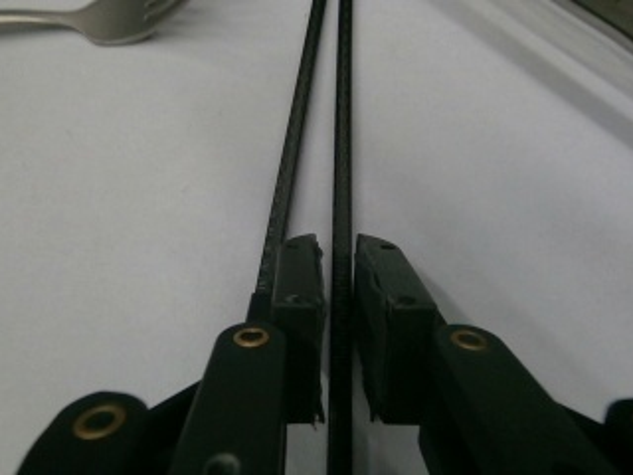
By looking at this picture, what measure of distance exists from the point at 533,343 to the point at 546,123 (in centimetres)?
6.6

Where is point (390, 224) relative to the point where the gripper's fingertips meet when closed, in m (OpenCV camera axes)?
(0.018, -0.010, 0.007)

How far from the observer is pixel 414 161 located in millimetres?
127

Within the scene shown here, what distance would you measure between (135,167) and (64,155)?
0.02m

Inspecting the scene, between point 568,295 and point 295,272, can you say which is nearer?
point 295,272

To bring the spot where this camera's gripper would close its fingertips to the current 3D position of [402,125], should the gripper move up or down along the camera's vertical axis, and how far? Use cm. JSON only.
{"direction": "up", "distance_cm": 4.0}

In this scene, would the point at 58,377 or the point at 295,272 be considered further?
the point at 58,377

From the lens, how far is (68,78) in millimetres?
136

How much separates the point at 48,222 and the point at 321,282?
88 millimetres

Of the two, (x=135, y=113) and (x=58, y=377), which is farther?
(x=135, y=113)

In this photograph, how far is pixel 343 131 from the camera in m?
0.13

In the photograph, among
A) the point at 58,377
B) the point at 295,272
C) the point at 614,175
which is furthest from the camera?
the point at 614,175

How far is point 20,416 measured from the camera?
0.10m

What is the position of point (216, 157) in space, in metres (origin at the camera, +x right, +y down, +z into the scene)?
(-0.030, -0.024, 0.127)

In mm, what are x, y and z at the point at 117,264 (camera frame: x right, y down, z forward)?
(-54, 7, 115)

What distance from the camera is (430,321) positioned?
0.229 feet

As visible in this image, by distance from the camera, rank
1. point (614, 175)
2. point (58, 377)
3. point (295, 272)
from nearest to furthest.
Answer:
point (295, 272) < point (58, 377) < point (614, 175)

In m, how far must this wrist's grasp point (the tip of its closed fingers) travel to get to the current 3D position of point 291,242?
0.02

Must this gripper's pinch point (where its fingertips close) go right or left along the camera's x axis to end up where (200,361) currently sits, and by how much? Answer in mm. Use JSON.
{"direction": "left", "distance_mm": 31}

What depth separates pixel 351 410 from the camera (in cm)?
8.4

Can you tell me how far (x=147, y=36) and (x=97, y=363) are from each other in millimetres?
106

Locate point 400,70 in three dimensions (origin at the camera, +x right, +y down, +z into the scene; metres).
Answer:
(0.027, -0.053, 0.139)

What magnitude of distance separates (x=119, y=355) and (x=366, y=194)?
3.09 inches

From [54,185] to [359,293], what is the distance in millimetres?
97

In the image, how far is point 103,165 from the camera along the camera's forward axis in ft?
0.41

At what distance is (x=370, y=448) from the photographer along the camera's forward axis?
3.25 inches

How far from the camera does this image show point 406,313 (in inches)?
2.74
